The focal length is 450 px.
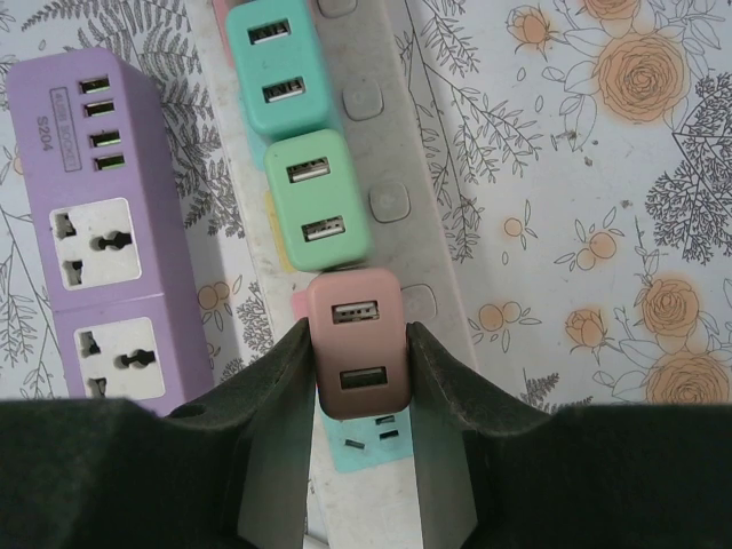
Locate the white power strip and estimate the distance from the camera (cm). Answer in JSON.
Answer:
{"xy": [378, 150], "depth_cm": 17.7}

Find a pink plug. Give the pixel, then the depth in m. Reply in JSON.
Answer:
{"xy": [357, 360], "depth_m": 0.128}

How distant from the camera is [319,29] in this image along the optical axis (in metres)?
0.18

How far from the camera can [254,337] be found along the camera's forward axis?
0.21m

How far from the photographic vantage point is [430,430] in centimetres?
9.4

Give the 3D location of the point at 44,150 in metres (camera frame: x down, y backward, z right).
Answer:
(-0.050, -0.181, -0.132)

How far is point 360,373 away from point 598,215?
0.14 m

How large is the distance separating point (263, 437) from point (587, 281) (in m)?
0.18

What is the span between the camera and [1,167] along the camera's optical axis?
21.3cm

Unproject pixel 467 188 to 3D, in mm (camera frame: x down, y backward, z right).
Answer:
(-39, -207, 46)

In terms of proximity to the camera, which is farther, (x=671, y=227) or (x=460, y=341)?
(x=671, y=227)

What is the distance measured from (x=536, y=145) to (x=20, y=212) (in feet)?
0.81

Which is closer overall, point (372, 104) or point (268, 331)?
point (372, 104)

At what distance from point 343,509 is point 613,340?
143 millimetres

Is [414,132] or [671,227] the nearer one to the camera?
[414,132]

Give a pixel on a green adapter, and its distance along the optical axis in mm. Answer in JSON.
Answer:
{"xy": [318, 200], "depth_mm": 132}

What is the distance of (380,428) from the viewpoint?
17.5cm

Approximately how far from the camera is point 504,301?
20.9 centimetres

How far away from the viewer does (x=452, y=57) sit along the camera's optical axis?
205 millimetres

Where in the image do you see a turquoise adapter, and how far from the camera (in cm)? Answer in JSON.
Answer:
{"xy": [280, 63], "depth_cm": 13.2}

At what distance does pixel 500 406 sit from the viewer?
0.254 feet
